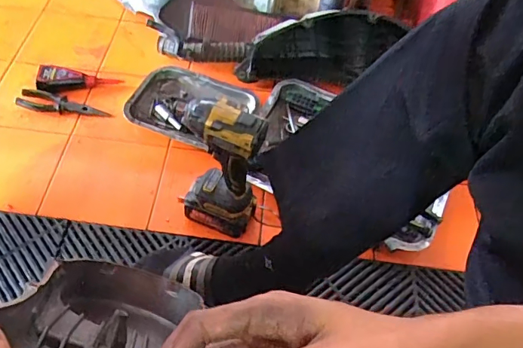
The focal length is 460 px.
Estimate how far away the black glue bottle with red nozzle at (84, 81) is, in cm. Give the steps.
Edges: (39, 67), (121, 83)
True span across the view: about 18.2 cm
Span in the image = sqrt((121 - 39)^2 + (83 - 67)^2) = 84 px
Distance from the camera = focal length * true span / span in the image = 460 * 18.2 / 84 = 99.7 cm
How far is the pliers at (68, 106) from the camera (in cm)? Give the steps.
Edges: (18, 96), (109, 117)
True span across the view: about 19.6 cm
Span in the image = sqrt((109 - 18)^2 + (117 - 96)^2) = 93 px
Distance from the camera = focal length * true span / span in the image = 460 * 19.6 / 93 = 96.9 cm
